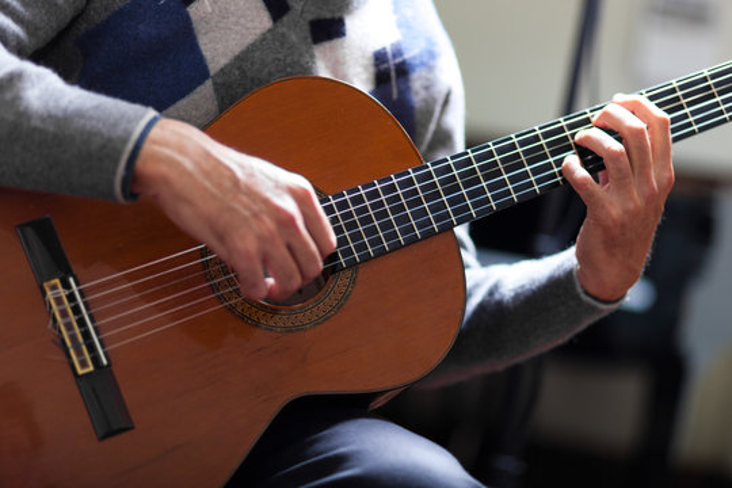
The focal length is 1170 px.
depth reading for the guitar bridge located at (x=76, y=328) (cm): 95.9
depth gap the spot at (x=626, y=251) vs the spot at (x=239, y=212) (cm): 16.4
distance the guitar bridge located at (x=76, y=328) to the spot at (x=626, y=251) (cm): 49.4
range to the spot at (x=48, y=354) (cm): 95.4
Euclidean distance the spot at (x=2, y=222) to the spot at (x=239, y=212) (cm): 20.6
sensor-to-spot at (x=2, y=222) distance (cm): 95.8
